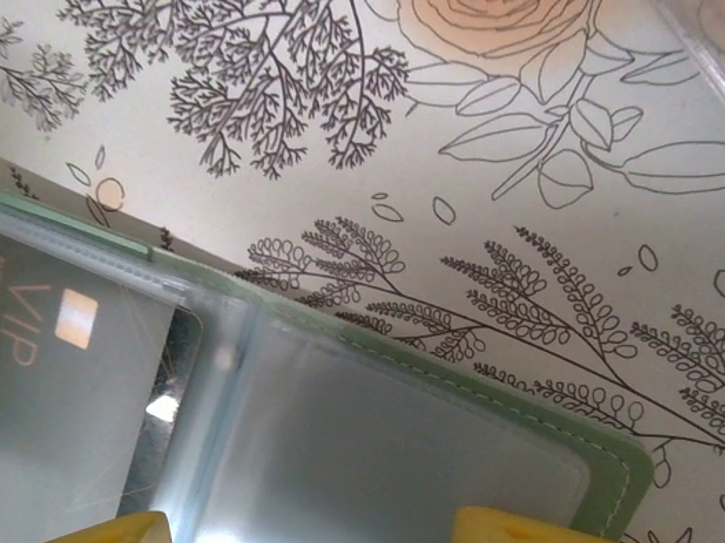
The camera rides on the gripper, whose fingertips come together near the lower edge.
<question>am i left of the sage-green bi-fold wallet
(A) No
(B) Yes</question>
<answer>A</answer>
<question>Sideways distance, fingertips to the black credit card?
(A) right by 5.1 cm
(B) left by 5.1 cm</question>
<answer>B</answer>
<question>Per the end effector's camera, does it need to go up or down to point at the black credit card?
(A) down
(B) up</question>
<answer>B</answer>
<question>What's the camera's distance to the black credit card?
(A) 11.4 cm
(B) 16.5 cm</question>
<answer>A</answer>
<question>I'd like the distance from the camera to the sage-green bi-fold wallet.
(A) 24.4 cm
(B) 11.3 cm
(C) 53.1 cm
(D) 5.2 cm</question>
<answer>B</answer>
